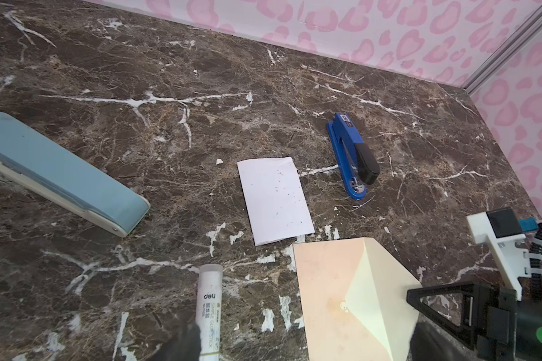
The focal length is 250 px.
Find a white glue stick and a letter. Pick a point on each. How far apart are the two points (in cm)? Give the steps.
White glue stick: at (209, 319), depth ≈ 25.3 cm
Letter: at (274, 199), depth ≈ 35.9 cm
Gap in the image plane ≈ 12.3 cm
Depth gap = 35.9 - 25.3 = 10.6 cm
Total distance = sqrt(gap in the image plane^2 + depth gap^2) = sqrt(12.3^2 + 10.6^2) = 16.2 cm
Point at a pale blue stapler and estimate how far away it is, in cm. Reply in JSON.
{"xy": [58, 172], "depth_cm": 23.5}
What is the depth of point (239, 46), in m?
0.49
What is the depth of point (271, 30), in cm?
54.7
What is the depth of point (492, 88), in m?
0.75
